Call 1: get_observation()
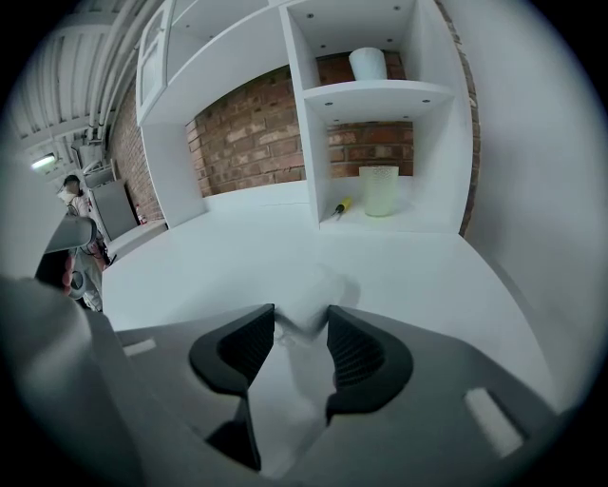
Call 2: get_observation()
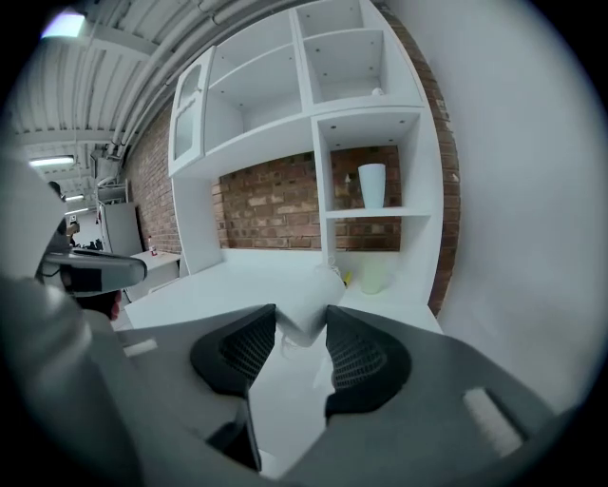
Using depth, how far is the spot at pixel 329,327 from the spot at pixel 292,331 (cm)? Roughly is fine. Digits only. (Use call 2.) 3
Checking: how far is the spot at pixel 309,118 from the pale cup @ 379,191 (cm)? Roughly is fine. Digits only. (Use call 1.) 19
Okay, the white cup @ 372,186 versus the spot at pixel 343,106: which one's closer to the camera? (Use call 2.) spot at pixel 343,106
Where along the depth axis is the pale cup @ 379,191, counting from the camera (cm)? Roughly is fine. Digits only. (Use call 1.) 25
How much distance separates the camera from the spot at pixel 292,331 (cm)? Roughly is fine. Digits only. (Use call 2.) 10
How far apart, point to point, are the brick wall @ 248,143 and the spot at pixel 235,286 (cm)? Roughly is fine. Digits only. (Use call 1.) 64
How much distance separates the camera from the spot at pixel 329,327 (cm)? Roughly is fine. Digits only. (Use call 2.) 10
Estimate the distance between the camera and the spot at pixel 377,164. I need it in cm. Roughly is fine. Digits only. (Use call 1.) 46
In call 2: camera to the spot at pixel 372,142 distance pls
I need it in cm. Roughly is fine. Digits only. 42
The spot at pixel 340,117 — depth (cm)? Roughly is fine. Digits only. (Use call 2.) 28
